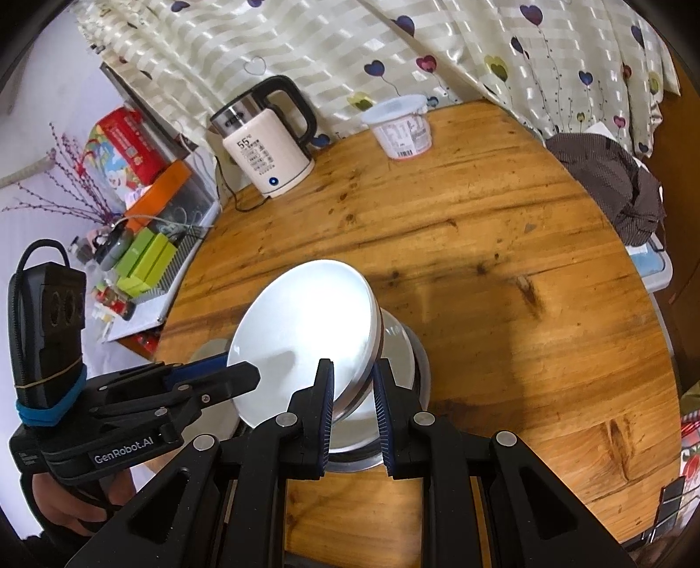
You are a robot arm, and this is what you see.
Tell me which of the point at [525, 329] and the point at [294, 209] sits nearer to the lens.
point at [525, 329]

Range to the point at [497, 250], in cm? Round it. Just the number.
24

What's the z-distance of the point at [214, 149] from the camera, in cm? Round it. Just the number.
59

Do you think the point at [326, 278] or the point at [144, 412] is closer to the camera?
point at [144, 412]

What distance is there between the point at [386, 268] and the point at [144, 412], in cm? Round it. Just the number.
26

